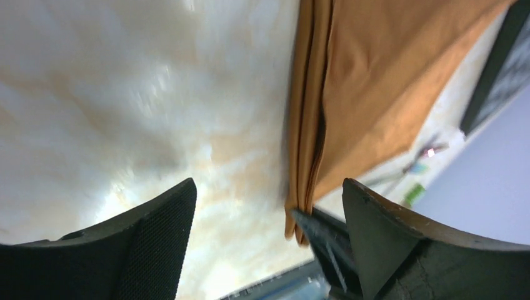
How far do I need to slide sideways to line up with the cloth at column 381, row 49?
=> right 7.9 centimetres
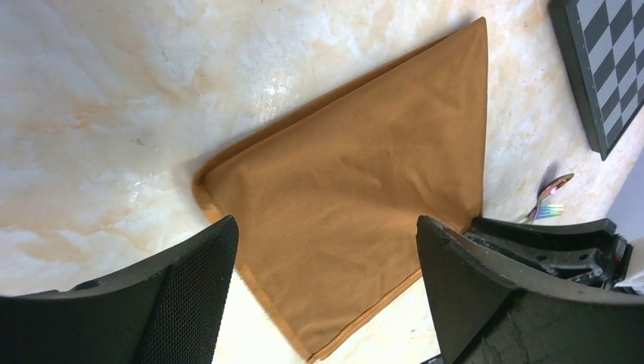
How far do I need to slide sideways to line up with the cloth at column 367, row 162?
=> right 3.0 centimetres
